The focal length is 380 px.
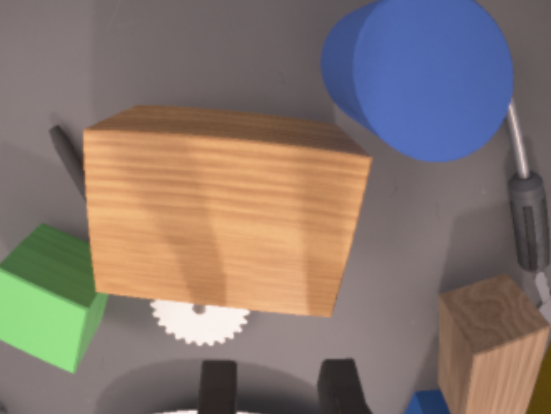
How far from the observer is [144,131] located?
8.6cm

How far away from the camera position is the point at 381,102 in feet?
0.28

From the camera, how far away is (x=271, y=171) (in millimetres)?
90

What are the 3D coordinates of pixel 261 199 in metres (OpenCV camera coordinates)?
(-0.003, -0.002, 0.093)

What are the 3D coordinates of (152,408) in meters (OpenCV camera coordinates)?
(-0.070, 0.114, 0.188)

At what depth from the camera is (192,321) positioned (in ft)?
0.50

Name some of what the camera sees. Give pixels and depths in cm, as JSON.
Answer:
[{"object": "plug", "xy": [69, 157], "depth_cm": 12.6}, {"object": "screwdriver", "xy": [528, 206], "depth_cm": 13.1}, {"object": "block", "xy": [222, 207], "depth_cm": 9.3}, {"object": "cube", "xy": [49, 297], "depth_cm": 11.2}, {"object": "key", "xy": [550, 301], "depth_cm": 16.6}, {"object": "cylinder", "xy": [421, 72], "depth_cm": 8.1}]

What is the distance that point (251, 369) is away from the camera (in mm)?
177

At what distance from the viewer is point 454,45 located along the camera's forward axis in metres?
0.08

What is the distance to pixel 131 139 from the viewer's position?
85mm

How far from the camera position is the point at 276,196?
9.2 cm
